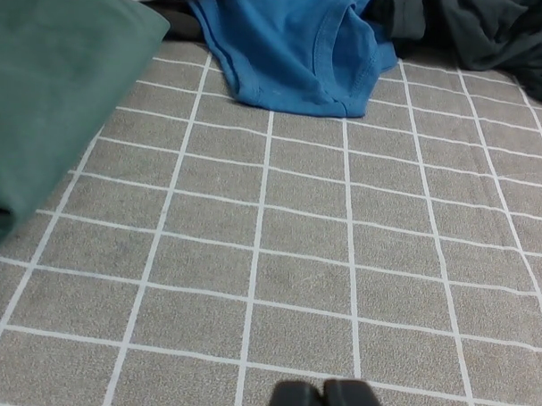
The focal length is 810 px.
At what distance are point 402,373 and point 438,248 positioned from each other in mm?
104

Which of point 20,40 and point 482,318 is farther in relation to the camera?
point 20,40

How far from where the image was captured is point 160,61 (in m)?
0.552

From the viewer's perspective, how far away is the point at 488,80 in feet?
2.091

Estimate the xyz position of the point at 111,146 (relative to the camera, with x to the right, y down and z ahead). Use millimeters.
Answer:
(-88, -31, 449)

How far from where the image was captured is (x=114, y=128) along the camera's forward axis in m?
0.467

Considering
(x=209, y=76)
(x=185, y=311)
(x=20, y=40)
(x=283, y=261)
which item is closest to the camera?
(x=185, y=311)

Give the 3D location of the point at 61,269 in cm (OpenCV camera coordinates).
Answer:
(-9.1, 2.9, 35.6)

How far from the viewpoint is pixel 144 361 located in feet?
1.044

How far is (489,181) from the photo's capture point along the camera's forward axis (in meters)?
0.498

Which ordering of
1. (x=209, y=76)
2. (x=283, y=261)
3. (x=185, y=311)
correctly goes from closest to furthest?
(x=185, y=311) → (x=283, y=261) → (x=209, y=76)

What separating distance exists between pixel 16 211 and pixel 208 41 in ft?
0.861

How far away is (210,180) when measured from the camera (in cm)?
43.9

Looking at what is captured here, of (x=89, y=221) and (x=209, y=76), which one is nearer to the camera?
(x=89, y=221)

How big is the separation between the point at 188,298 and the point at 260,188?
4.11 inches

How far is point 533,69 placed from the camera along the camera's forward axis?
2.082 feet

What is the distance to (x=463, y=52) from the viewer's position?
62.6cm

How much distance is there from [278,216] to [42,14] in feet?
0.606

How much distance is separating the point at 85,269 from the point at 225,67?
234 millimetres

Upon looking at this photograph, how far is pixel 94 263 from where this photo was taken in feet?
1.189

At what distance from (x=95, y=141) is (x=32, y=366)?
174 mm

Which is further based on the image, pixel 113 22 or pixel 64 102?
pixel 113 22

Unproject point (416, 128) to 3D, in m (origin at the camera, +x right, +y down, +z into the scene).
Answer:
(0.097, -0.050, 0.541)
